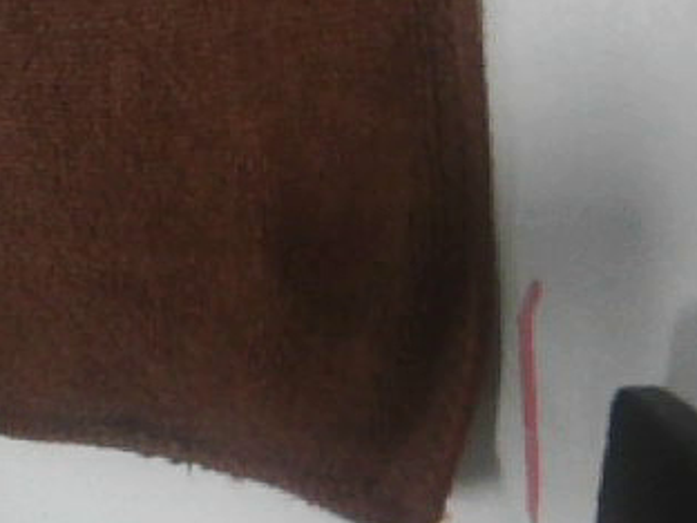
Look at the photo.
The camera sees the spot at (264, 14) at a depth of 15.2 centimeters.
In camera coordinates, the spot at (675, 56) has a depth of 13.0 centimeters.
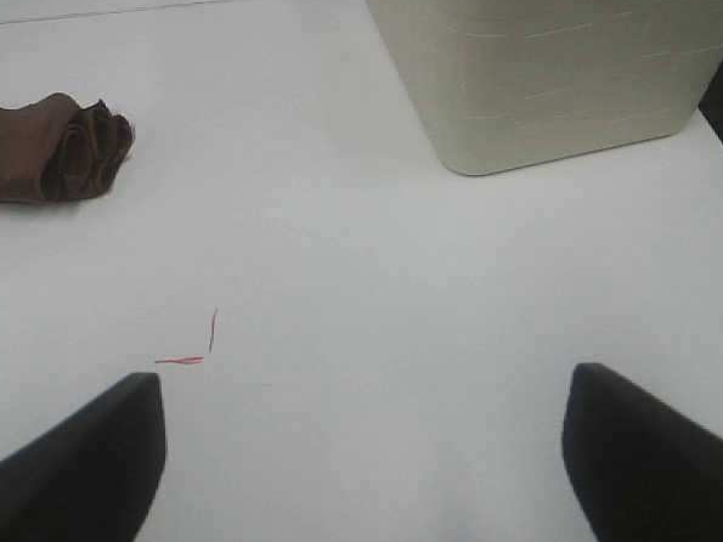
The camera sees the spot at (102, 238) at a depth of 47.5 centimeters.
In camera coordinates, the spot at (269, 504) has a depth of 34.7 centimeters.
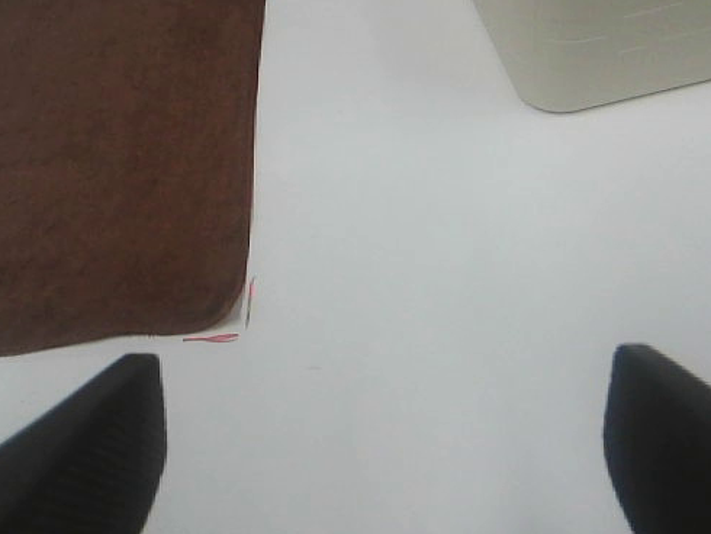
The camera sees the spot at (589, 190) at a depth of 43.6 centimeters.
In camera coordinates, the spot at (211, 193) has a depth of 46.9 centimeters.
